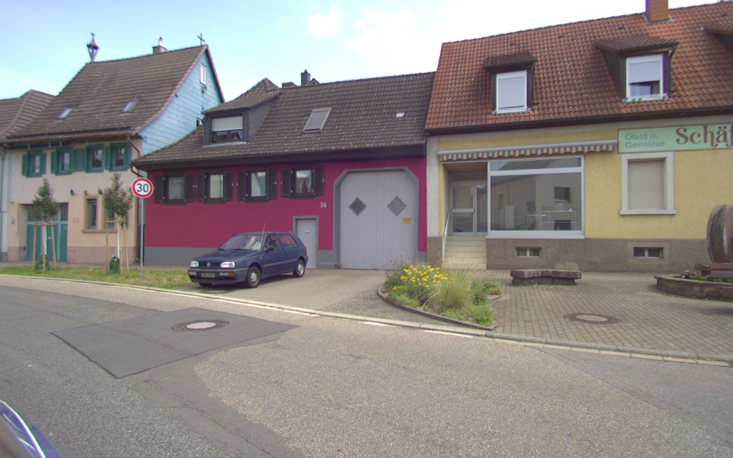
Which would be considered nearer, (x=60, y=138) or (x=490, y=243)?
(x=490, y=243)

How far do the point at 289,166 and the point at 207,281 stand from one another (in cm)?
730

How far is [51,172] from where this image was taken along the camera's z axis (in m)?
20.8

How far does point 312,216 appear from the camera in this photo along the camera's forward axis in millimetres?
16166

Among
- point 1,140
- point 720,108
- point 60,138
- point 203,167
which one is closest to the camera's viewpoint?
point 720,108

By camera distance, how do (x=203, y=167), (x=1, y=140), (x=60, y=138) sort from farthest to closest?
(x=1, y=140)
(x=60, y=138)
(x=203, y=167)

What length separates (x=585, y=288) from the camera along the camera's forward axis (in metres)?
9.76

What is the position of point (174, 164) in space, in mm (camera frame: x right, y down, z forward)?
(-8092, -2625, 17388)

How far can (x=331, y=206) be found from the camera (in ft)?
52.2

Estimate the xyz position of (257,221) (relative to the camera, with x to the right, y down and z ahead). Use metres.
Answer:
(-4.46, -0.31, 16.87)

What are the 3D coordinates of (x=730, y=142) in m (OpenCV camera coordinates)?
(10.44, -2.41, 12.09)

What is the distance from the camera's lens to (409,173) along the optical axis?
1505 centimetres

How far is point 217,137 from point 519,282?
1447cm

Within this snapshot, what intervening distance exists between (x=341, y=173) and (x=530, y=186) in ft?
26.4

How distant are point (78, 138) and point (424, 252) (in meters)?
16.8

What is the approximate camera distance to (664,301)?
25.8ft

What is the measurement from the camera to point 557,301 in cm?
806

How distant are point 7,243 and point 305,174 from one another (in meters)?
17.3

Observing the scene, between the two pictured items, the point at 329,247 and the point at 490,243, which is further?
the point at 329,247

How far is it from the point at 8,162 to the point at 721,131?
3046cm

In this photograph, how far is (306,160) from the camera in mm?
15762

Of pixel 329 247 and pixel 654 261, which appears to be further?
pixel 329 247

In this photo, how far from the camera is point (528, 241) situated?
13.7 m
